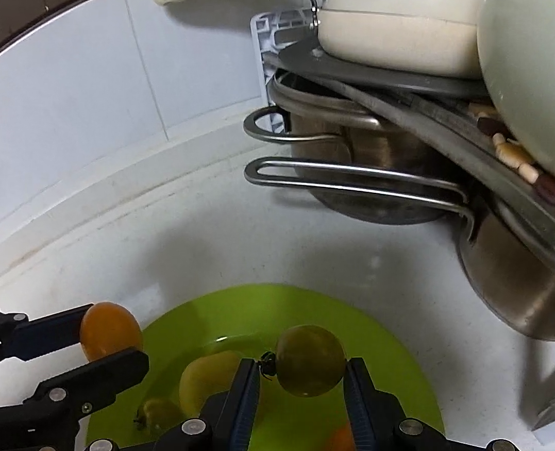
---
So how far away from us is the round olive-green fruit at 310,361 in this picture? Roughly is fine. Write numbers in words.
One hundred one millimetres
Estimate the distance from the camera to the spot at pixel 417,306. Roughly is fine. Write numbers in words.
Two hundred seven millimetres
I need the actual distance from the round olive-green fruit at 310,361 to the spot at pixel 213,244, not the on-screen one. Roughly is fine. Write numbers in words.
One hundred ninety-five millimetres
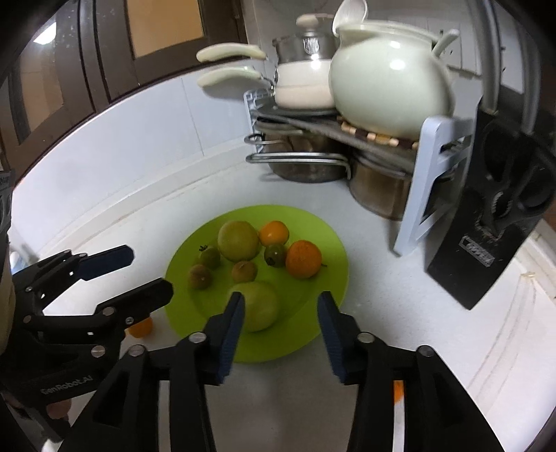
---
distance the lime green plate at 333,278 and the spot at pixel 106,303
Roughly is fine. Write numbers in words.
One hundred ninety-eight millimetres
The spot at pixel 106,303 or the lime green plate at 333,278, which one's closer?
The spot at pixel 106,303
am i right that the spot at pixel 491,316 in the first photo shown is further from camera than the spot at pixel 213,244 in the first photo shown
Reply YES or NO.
NO
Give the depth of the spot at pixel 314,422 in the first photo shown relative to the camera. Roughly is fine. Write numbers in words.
One hundred fifty-five millimetres
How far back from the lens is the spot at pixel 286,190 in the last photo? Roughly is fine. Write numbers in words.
Three hundred seventy-six millimetres
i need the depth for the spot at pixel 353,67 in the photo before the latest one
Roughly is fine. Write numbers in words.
Two hundred two millimetres
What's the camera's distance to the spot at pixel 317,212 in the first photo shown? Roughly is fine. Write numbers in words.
Two hundred ninety-four millimetres
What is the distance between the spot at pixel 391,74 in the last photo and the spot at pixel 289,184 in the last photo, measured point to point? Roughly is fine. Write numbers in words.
Two hundred seventy-five millimetres
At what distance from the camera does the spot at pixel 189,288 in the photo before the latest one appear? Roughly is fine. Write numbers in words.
Two hundred forty-eight millimetres
